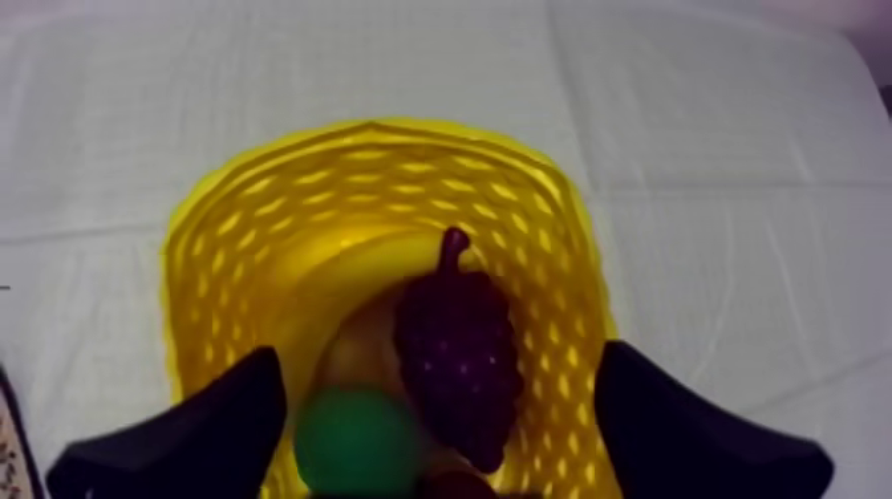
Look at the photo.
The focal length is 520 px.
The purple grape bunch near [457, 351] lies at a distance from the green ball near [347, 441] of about 69 millimeters.
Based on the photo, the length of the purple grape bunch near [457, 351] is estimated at 111 millimeters.
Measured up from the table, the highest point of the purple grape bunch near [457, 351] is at 50 millimeters.
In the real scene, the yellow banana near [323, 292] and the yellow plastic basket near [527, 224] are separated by 109 millimeters, point to point.
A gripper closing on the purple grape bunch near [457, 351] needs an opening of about 57 millimeters.
